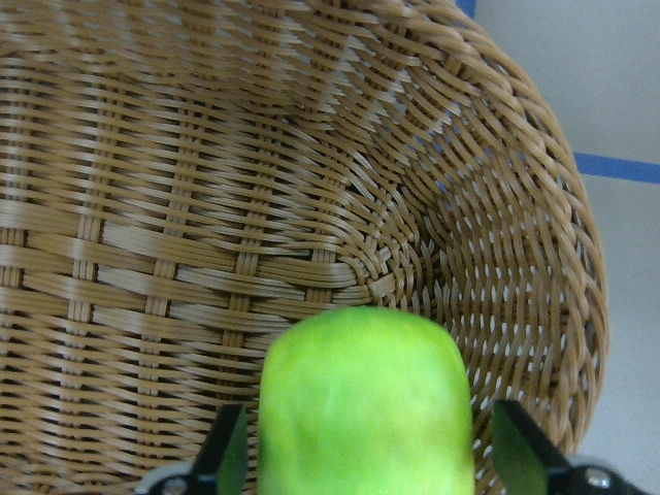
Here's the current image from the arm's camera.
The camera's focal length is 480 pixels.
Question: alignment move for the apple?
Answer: 0.2cm left, then 1.0cm up

